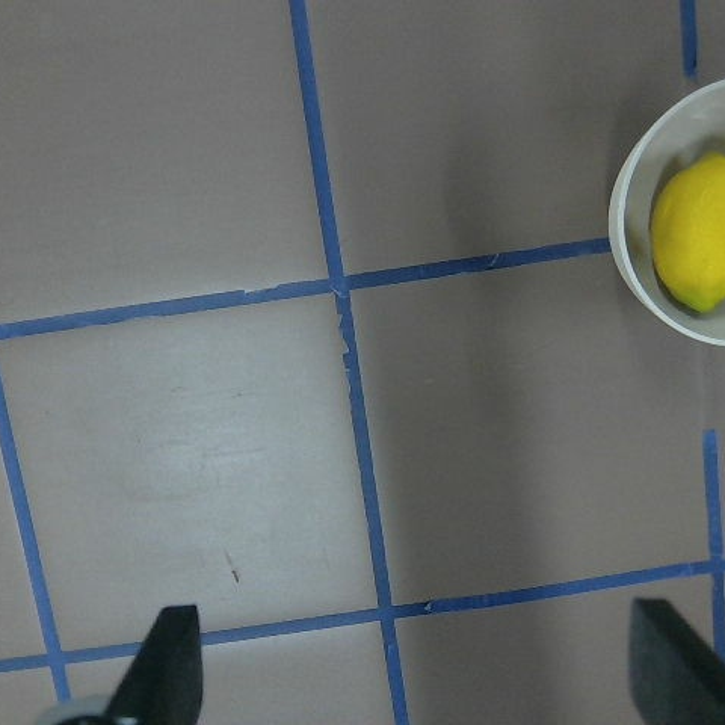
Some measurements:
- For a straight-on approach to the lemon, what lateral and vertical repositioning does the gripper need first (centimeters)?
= right by 19.2, up by 11.9
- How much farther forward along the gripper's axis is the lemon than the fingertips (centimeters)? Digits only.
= 26.3
